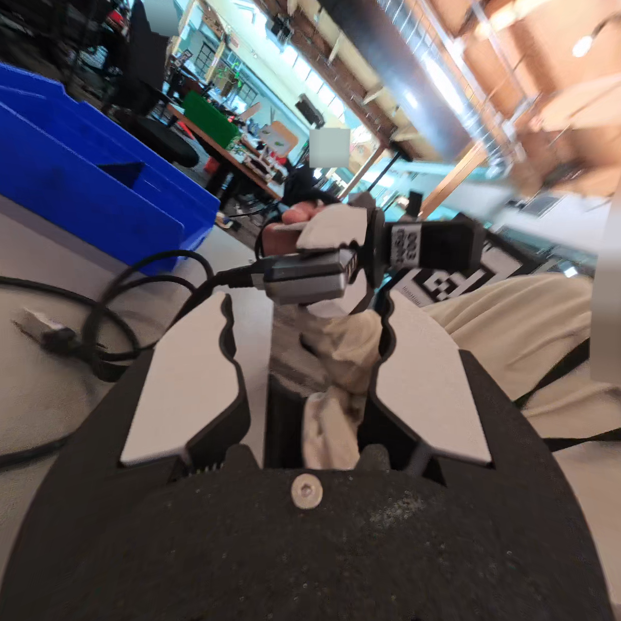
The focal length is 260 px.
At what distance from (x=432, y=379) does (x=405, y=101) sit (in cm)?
469.2

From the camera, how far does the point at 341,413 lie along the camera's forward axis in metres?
0.46

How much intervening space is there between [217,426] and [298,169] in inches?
156.78

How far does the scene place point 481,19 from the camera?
94.74 inches

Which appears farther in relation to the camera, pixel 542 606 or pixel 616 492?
pixel 616 492

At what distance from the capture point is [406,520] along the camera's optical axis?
0.149ft

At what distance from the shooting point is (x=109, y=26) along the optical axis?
310.7 centimetres

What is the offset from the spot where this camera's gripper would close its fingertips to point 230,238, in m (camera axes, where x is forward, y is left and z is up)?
(0.543, 0.210, 0.180)

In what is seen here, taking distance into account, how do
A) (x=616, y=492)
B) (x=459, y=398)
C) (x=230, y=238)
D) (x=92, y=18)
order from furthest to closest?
(x=92, y=18), (x=230, y=238), (x=616, y=492), (x=459, y=398)

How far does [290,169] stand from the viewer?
3.82 meters

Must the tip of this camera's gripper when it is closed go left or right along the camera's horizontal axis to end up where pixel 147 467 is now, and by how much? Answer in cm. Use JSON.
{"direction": "left", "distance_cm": 3.4}

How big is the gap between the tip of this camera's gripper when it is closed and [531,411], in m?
0.33

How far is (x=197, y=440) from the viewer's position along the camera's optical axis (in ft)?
0.20

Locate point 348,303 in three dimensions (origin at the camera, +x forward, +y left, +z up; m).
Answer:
(0.186, -0.027, 0.005)

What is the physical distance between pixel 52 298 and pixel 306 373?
158.0 centimetres

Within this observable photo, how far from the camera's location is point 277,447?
39.3cm

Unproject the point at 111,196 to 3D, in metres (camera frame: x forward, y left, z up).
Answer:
(0.312, 0.238, 0.137)

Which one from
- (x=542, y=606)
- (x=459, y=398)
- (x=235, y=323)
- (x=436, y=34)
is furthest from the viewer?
(x=436, y=34)

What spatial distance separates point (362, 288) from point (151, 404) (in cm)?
17.8

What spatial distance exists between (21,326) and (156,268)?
168mm

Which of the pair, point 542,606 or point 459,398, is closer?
point 542,606

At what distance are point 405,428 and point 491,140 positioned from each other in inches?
180.86

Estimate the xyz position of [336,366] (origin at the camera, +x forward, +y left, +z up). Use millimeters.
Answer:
(451, -44, -97)

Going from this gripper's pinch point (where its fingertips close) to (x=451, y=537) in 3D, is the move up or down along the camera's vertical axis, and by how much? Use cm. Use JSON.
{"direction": "down", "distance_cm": 4.8}

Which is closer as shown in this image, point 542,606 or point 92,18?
point 542,606

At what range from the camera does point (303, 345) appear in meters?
0.46

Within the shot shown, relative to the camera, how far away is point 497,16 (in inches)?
96.96
